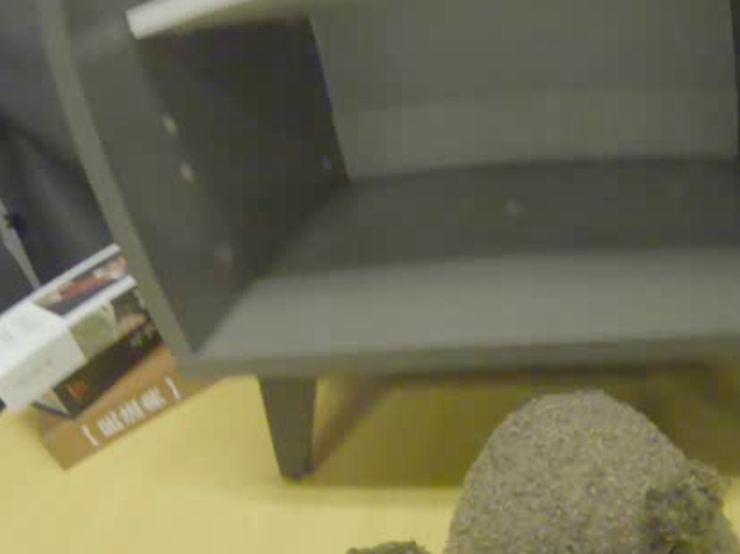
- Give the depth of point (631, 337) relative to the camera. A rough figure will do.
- around 230 mm
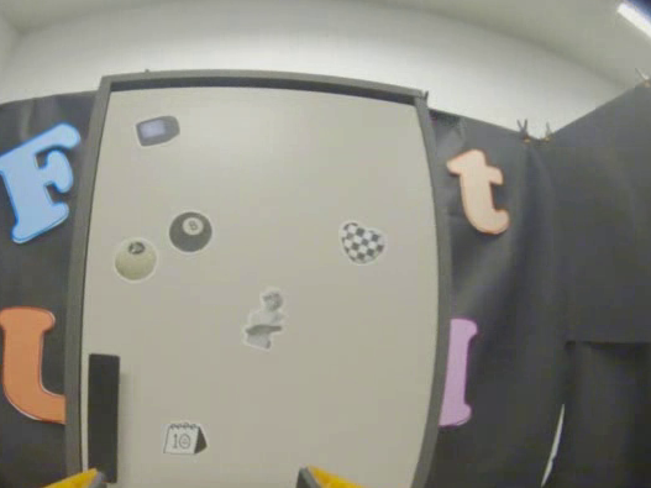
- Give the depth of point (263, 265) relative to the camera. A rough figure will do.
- around 378 mm
